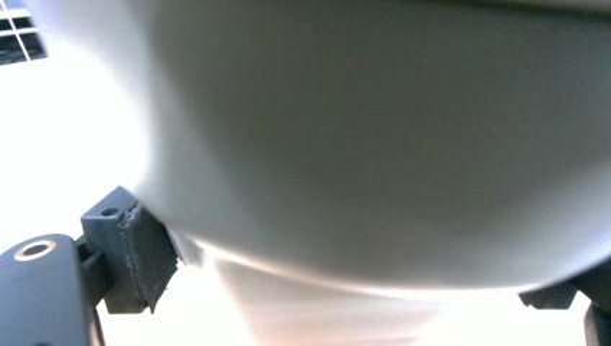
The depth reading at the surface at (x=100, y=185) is 0.240 meters.
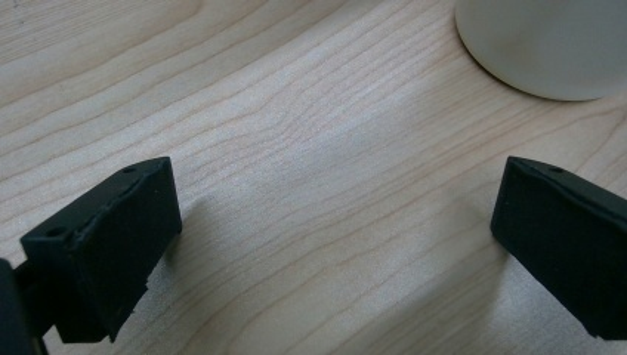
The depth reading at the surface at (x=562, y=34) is 0.092 meters.
